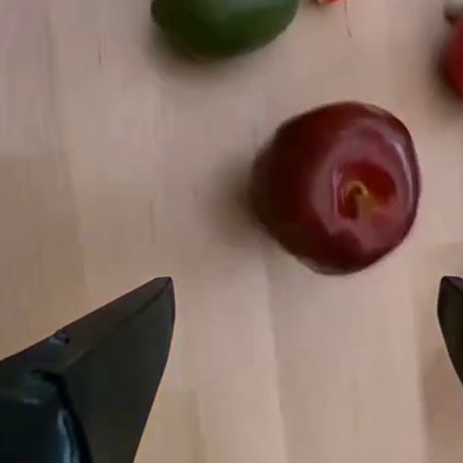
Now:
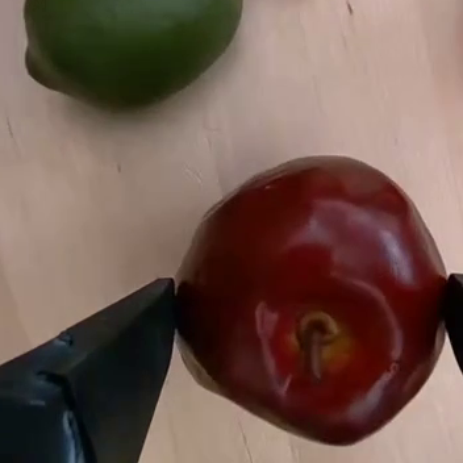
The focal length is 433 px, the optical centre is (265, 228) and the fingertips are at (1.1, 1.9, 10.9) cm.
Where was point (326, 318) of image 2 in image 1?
[361, 186]
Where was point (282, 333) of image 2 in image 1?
[340, 188]
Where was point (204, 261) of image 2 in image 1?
[280, 151]
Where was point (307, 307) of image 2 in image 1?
[351, 176]
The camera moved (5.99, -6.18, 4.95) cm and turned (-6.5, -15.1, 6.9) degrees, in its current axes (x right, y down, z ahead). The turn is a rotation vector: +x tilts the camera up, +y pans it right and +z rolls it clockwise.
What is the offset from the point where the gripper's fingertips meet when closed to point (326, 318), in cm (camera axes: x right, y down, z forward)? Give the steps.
Same point in image 1: (361, 186)
Lens distortion: small
With the camera's turn undone = (361, 186) rotated by (6.5, 15.1, -6.9) degrees = (485, 108)
Parallax in y = 108 − 318 = -210 px
Pixels from centre = 108 − 228 = -120 px
Depth = (focal length × move down − pixels from centre × move ahead) ÷ parallax = (433 × (-6.18) − (-120) × 4.95) ÷ (-210) = (-2675.94 − (-594)) ÷ (-210) = -2081.94 ÷ (-210) = 9.9 cm
Right of the camera = (x − centre x) × depth ÷ focal length = (326 − 265) × 9.9 ÷ 433 = 1.4 cm
Down from the camera = (y − centre y) × depth ÷ focal length = (318 − 228) × 9.9 ÷ 433 = 2.1 cm
From the fingertips = (right, down, depth) − fingertips = (1.4, 2.1, 9.9) − (1.1, 1.9, 10.9) = (0.3, 0.2, -1.0) cm
If I closed now, would that point be between the fingertips? yes
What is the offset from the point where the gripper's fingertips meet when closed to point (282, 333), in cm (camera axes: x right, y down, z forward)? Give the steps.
Same point in image 1: (340, 188)
Lens distortion: small
With the camera's turn undone = (340, 188) rotated by (6.5, 15.1, -6.9) degrees = (460, 115)
Parallax in y = 115 − 333 = -218 px
Pixels from centre = 115 − 228 = -113 px
Depth = (focal length × move down − pixels from centre × move ahead) ÷ parallax = (433 × (-6.18) − (-113) × 4.95) ÷ (-218) = (-2675.94 − (-559.35)) ÷ (-218) = -2116.59 ÷ (-218) = 9.7 cm
Right of the camera = (x − centre x) × depth ÷ focal length = (282 − 265) × 9.7 ÷ 433 = 0.4 cm
Down from the camera = (y − centre y) × depth ÷ focal length = (333 − 228) × 9.7 ÷ 433 = 2.4 cm
From the fingertips = (right, down, depth) − fingertips = (0.4, 2.4, 9.7) − (1.1, 1.9, 10.9) = (-0.7, 0.5, -1.2) cm
If I closed now, would that point be between the fingertips? yes
